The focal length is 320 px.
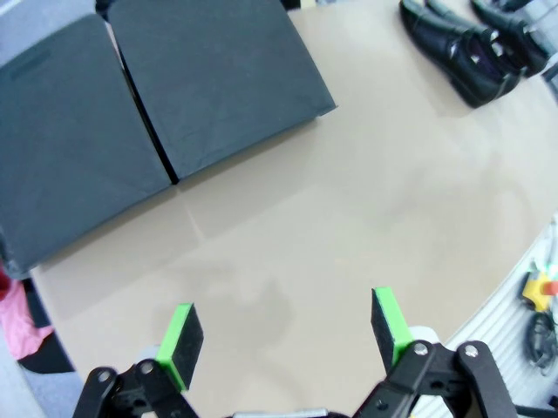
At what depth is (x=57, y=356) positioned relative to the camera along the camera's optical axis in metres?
0.71

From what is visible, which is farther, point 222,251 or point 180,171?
point 222,251

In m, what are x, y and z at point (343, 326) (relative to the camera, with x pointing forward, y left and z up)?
(0.391, -0.082, -0.148)

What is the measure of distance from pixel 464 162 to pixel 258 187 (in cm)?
35.8

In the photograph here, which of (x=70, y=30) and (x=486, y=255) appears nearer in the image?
(x=70, y=30)

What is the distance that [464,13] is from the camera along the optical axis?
23.22 inches

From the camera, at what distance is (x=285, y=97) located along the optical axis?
0.36 meters

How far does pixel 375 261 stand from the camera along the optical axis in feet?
1.36

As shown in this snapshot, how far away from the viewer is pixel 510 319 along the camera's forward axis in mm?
592

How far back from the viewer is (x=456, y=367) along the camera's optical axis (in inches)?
3.40

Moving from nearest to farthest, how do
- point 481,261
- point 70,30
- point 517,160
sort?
point 70,30 < point 481,261 < point 517,160

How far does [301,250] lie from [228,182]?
0.13 m

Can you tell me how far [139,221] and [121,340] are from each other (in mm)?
153

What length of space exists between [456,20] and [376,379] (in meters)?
0.68

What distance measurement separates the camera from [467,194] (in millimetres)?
468

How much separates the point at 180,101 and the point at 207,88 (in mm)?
34

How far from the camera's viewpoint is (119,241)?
36.2cm

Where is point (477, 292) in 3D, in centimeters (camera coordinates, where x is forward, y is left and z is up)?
(43.6, -32.1, -12.7)

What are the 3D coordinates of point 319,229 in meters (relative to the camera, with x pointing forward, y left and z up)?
(0.410, -0.051, -0.020)

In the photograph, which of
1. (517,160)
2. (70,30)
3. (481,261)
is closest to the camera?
(70,30)

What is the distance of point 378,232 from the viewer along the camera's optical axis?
16.71 inches

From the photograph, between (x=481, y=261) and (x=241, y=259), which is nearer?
(x=241, y=259)

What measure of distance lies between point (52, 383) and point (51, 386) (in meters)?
0.02
